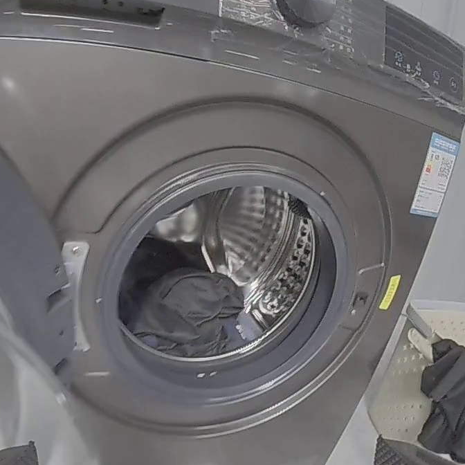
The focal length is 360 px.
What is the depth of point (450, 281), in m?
1.49
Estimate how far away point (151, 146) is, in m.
0.33
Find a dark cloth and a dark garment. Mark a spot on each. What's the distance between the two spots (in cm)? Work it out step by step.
Dark cloth: pixel (183, 314), depth ≈ 59.2 cm
Dark garment: pixel (459, 380), depth ≈ 58.9 cm
Difference across the image ≈ 55.4 cm
Depth difference = 59.2 − 58.9 = 0.3 cm
Total distance = √(difference across the image² + depth difference²) = √(55.4² + 0.3²) = 55.4 cm
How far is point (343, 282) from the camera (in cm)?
45.8
